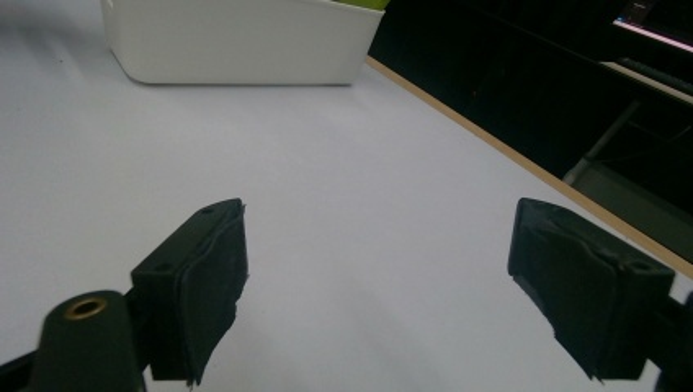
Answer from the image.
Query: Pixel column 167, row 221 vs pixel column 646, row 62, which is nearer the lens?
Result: pixel column 167, row 221
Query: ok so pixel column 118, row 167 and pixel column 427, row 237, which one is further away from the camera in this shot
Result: pixel column 427, row 237
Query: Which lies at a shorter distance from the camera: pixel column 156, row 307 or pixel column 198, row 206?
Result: pixel column 156, row 307
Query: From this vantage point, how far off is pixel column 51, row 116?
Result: approximately 0.243 m
